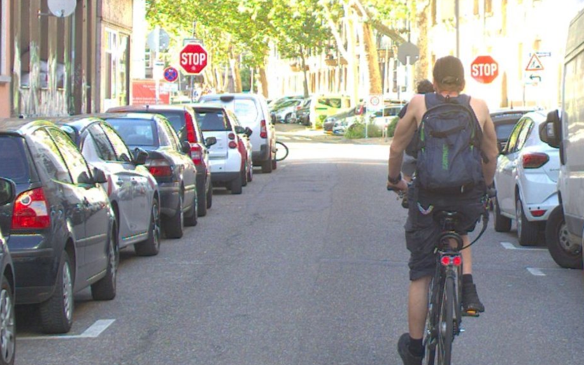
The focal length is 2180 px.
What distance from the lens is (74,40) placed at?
150ft

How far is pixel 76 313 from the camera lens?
14.5 metres

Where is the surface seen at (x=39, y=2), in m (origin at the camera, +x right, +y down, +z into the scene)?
(-4.65, -3.29, 40.42)

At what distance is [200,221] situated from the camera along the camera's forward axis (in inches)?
976

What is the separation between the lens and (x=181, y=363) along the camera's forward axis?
510 inches

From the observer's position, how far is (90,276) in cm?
1500

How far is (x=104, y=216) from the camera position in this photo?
1435cm

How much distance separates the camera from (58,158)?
47.4 feet

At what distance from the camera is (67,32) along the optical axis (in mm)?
44705

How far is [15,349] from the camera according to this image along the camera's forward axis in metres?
12.1
